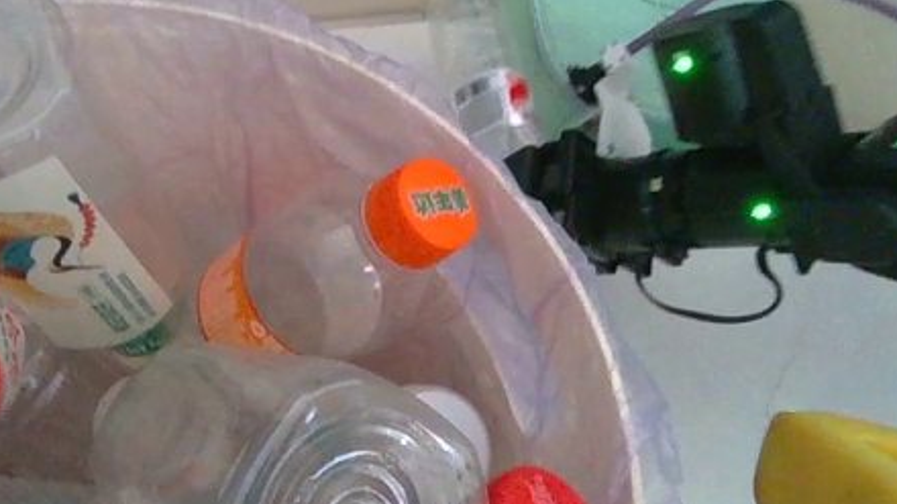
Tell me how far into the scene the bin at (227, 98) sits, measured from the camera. 11.4 inches
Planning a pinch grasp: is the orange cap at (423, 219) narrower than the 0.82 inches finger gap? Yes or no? No
